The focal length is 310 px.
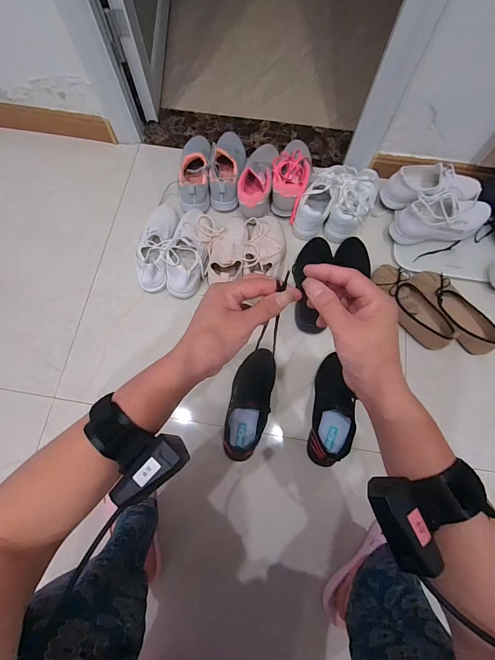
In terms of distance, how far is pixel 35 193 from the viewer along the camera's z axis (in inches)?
34.29

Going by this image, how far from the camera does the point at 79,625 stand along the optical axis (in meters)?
0.237

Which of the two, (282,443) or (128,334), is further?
(128,334)

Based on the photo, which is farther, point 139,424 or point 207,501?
point 207,501

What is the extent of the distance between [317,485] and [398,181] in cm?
74.9

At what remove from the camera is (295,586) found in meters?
0.619

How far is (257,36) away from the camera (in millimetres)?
1136

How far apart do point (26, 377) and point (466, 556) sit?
0.841 metres

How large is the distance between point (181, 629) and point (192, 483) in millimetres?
251

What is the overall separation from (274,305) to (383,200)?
2.394ft

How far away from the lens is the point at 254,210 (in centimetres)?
82.7

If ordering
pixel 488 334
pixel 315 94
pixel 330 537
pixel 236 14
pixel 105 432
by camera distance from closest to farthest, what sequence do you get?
1. pixel 105 432
2. pixel 330 537
3. pixel 488 334
4. pixel 315 94
5. pixel 236 14

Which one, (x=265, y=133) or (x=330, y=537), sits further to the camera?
(x=265, y=133)

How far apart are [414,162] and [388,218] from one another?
0.543ft

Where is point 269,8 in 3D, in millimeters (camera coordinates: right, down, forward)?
(85, -1226, 1184)

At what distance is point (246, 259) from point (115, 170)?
20.42 inches

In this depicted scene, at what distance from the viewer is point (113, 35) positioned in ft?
2.381

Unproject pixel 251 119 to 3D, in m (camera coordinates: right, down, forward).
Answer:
(0.011, -0.658, 0.972)

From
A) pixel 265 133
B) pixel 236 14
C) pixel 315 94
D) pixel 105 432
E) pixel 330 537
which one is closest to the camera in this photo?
pixel 105 432

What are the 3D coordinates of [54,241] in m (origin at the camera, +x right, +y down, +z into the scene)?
(-0.531, -0.244, 0.856)

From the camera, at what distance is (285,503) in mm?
656

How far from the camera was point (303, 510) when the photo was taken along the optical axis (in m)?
0.656

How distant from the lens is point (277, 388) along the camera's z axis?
0.726 m
